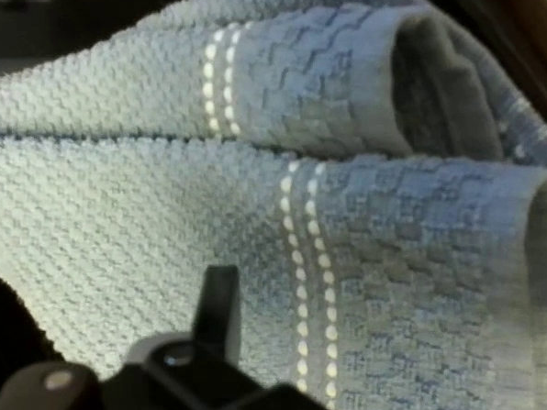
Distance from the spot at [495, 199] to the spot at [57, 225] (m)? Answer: 0.145 metres
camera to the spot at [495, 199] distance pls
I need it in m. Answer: 0.151 metres
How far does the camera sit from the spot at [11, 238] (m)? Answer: 0.237 metres
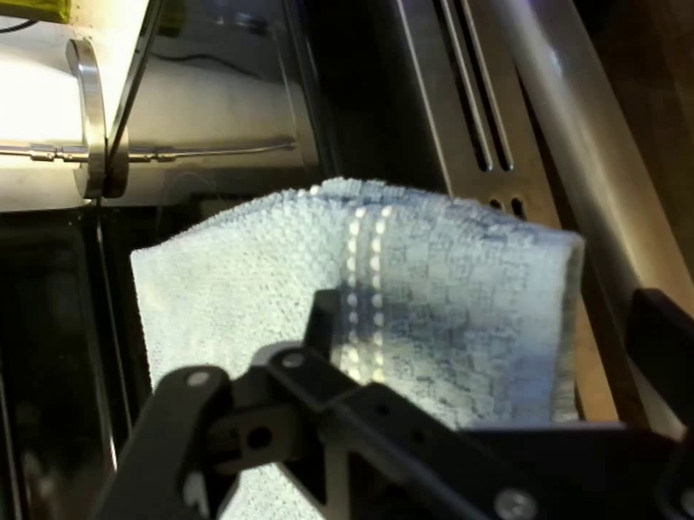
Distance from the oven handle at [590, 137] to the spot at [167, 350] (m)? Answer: 0.293 metres
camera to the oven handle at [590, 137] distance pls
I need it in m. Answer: 0.178 metres
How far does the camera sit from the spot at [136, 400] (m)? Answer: 0.628 metres
